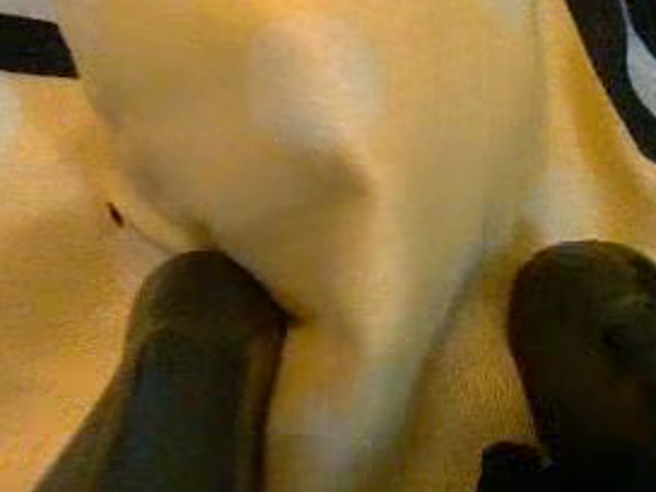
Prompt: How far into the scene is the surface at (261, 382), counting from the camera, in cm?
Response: 8.0 centimetres

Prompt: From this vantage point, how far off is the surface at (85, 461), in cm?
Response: 6.7 centimetres

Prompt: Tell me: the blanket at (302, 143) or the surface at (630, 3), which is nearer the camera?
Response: The blanket at (302, 143)

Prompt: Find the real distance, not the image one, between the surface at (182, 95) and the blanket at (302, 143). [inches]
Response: 0.6 inches

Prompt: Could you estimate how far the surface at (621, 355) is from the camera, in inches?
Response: 3.1 inches

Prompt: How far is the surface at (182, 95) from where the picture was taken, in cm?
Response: 8.3 centimetres

